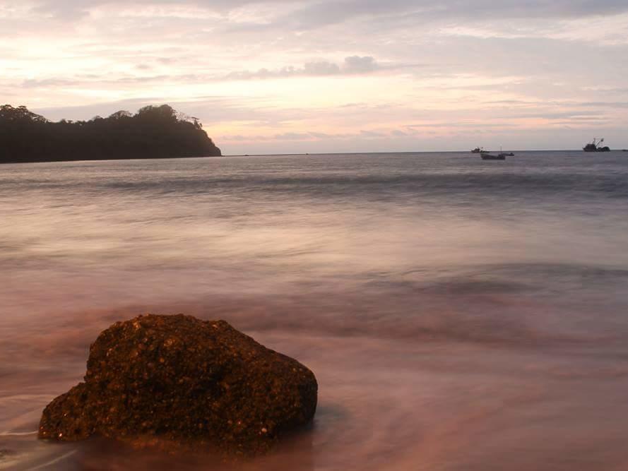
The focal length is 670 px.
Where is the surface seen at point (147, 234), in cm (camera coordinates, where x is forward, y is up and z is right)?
(1521, 2, -378)

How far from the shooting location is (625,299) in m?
7.33

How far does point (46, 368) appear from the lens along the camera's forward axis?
5.06 meters

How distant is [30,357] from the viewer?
5327 millimetres

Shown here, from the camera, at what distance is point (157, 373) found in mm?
3494

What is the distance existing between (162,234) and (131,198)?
15.2 meters

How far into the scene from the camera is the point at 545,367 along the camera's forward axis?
4.88 m

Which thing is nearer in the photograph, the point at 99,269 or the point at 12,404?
the point at 12,404

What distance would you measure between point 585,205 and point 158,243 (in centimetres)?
1538

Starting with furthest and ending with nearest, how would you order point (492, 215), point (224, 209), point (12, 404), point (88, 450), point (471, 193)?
point (471, 193)
point (224, 209)
point (492, 215)
point (12, 404)
point (88, 450)

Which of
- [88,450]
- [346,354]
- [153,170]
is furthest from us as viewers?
[153,170]

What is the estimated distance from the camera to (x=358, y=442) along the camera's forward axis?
11.8 ft

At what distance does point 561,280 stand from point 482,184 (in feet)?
81.0

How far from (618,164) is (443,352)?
72.6 meters

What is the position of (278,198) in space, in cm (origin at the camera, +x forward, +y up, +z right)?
(3003, 165, -158)

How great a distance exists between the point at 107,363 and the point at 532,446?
89.8 inches

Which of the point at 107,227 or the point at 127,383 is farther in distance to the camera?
the point at 107,227

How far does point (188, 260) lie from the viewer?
35.6 ft

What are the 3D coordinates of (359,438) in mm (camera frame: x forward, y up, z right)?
(3659, -1111, 248)

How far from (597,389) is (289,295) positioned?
4057 mm

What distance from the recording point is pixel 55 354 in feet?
17.9

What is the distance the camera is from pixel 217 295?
7.95 metres

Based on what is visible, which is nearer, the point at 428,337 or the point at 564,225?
the point at 428,337
